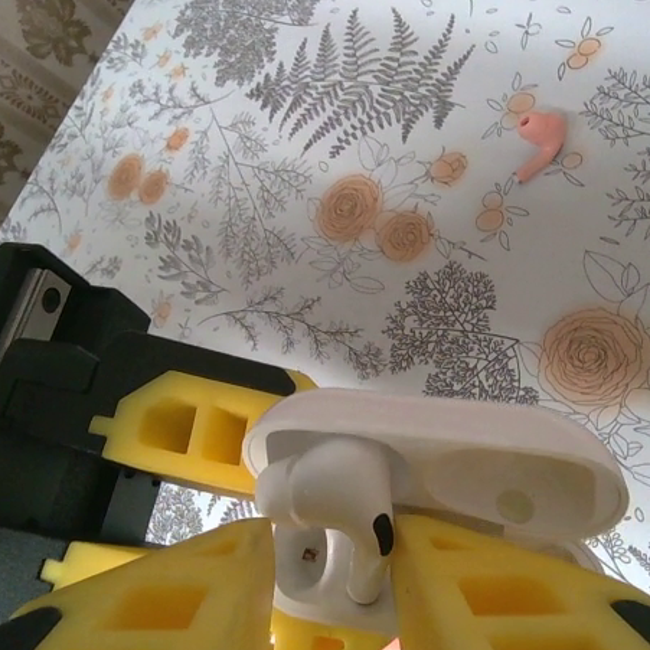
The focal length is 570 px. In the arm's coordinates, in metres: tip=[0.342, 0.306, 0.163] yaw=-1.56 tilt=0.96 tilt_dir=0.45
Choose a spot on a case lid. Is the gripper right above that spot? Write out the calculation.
Case lid: pixel (521, 469)
Spot straight below the gripper: (332, 542)
Error right in the image ≈ 0.031 m
Error up in the image ≈ 0.010 m
Image right, in the arm's axes = (cos(yaw), sin(yaw)) = (cos(-1.56), sin(-1.56)) = (0.011, -1.000)
Image up, in the arm's axes = (-sin(yaw), cos(yaw)) = (1.000, 0.011)
Move = error right × image right + error up × image up = 0.031 × (0.011, -1.000) + 0.010 × (1.000, 0.011) = (0.010, -0.031) m
Target = tip + move = (0.342, 0.306) + (0.010, -0.031) = (0.352, 0.275) m
Distance to move = √(0.010² + (-0.031)²) = 0.033 m
Lined up (within 0.02 m)? 0.033 ≥ 0.02, so no
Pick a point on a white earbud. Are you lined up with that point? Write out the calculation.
White earbud: pixel (336, 486)
Spot straight below the gripper: (332, 542)
Error right in the image ≈ 0.006 m
Error up in the image ≈ 0.008 m
Image right, in the arm's axes = (cos(yaw), sin(yaw)) = (cos(-1.56), sin(-1.56)) = (0.011, -1.000)
Image up, in the arm's axes = (-sin(yaw), cos(yaw)) = (1.000, 0.011)
Move = error right × image right + error up × image up = 0.006 × (0.011, -1.000) + 0.008 × (1.000, 0.011) = (0.008, -0.006) m
Target = tip + move = (0.342, 0.306) + (0.008, -0.006) = (0.350, 0.300) m
Distance to move = √(0.008² + (-0.006)²) = 0.010 m
Lined up (within 0.02 m)? 0.010 < 0.02, so yes
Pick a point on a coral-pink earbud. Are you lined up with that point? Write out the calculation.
Coral-pink earbud: pixel (544, 130)
Spot straight below the gripper: (332, 542)
Error right in the image ≈ 0.035 m
Error up in the image ≈ 0.167 m
Image right, in the arm's axes = (cos(yaw), sin(yaw)) = (cos(-1.56), sin(-1.56)) = (0.011, -1.000)
Image up, in the arm's axes = (-sin(yaw), cos(yaw)) = (1.000, 0.011)
Move = error right × image right + error up × image up = 0.035 × (0.011, -1.000) + 0.167 × (1.000, 0.011) = (0.167, -0.033) m
Target = tip + move = (0.342, 0.306) + (0.167, -0.033) = (0.509, 0.273) m
Distance to move = √(0.167² + (-0.033)²) = 0.170 m
Lined up (within 0.02 m)? 0.170 ≥ 0.02, so no
